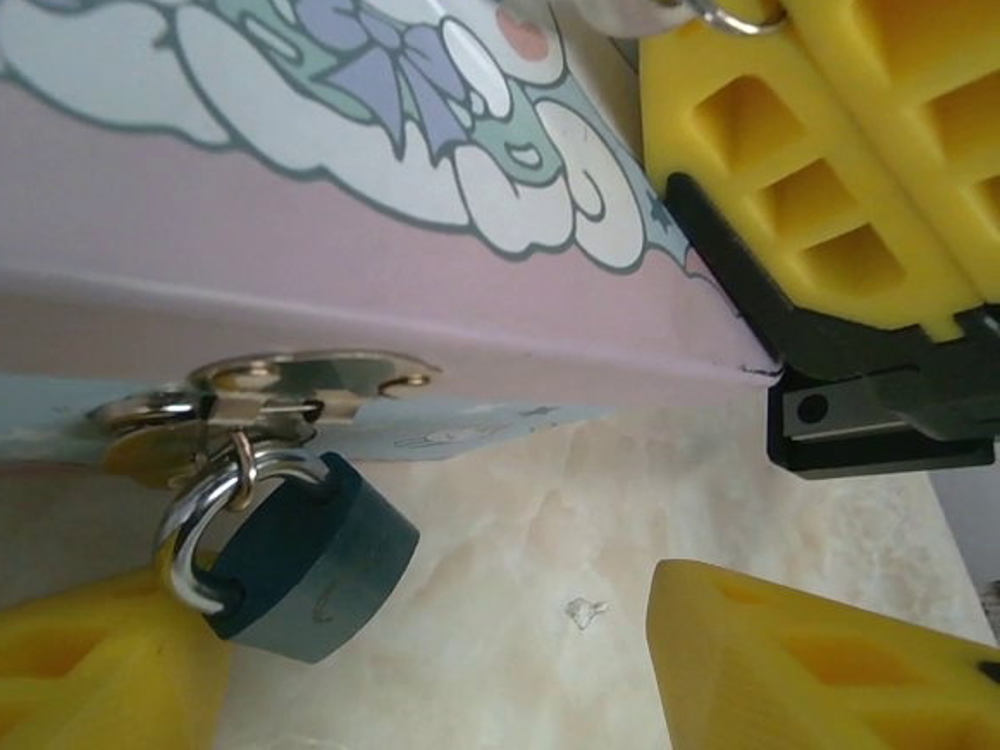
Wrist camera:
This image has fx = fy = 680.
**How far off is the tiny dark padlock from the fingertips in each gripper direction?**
0.014 m to the left; 0.015 m up; 0.009 m back

